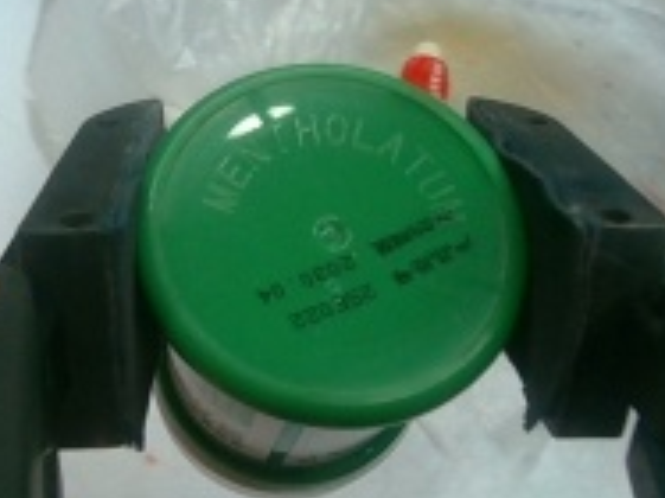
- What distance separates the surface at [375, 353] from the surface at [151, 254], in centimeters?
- ~2.6 centimeters
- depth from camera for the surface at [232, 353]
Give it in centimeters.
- It's roughly 8.1 centimeters from the lens.
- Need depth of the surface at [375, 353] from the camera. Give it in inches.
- 3.3 inches or so.
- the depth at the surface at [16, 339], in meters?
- Roughly 0.067 meters from the viewpoint.
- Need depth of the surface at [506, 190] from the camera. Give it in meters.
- That's 0.092 meters.
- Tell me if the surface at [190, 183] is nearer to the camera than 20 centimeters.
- Yes.
